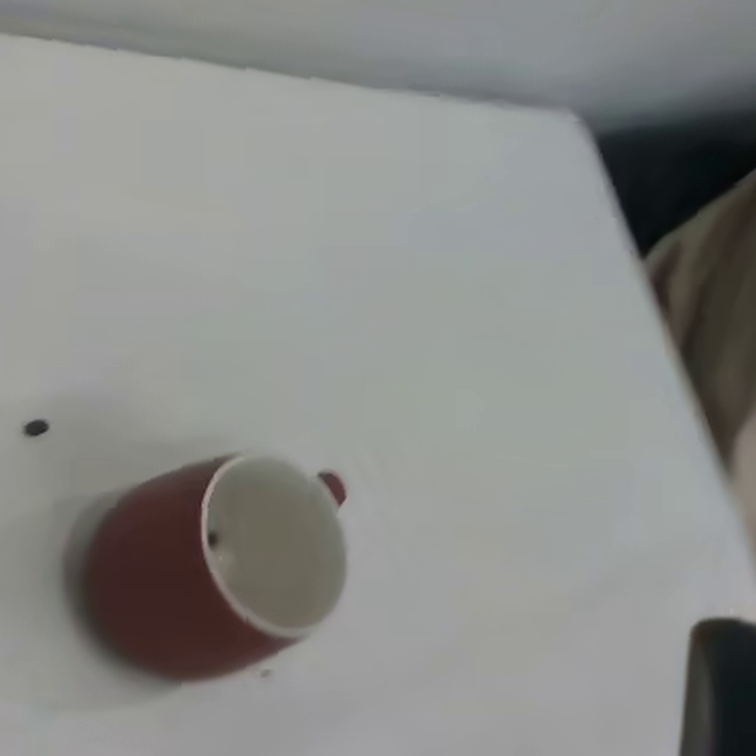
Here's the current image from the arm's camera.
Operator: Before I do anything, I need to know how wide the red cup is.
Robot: Around 10.6 centimeters across.
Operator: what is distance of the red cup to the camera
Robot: Close to 50.3 centimeters.
